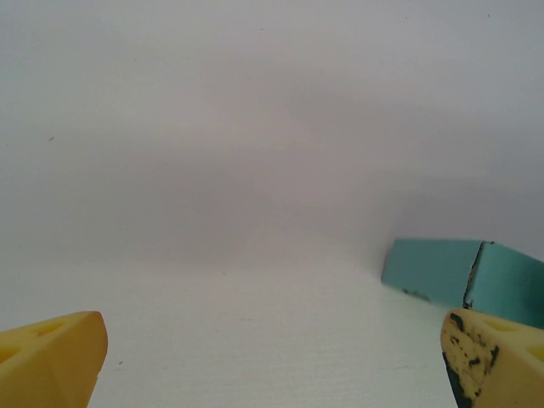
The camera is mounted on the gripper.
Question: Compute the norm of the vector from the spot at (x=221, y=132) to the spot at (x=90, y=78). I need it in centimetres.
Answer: Roughly 12.2 cm.

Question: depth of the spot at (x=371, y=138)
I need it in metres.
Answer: Roughly 0.329 m.

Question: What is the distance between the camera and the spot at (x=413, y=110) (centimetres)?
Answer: Roughly 35.5 cm.

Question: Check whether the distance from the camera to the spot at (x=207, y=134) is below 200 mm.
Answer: No.

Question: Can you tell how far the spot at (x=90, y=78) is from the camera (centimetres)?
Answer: Roughly 28.8 cm.

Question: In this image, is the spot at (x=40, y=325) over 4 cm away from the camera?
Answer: Yes.

